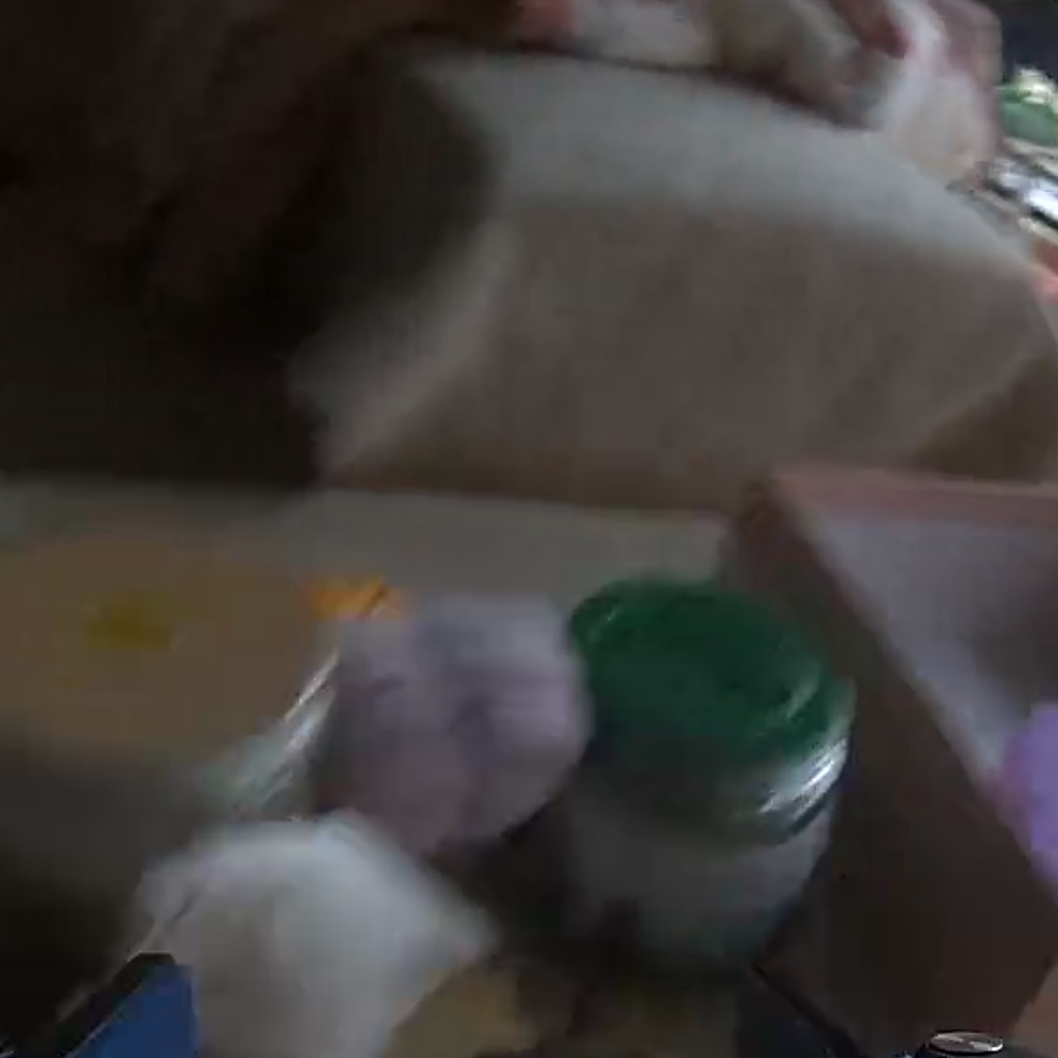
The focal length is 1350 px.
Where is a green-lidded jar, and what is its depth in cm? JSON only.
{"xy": [691, 820], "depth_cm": 27.5}
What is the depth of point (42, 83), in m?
0.88
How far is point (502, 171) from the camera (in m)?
0.43
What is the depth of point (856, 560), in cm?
43.6
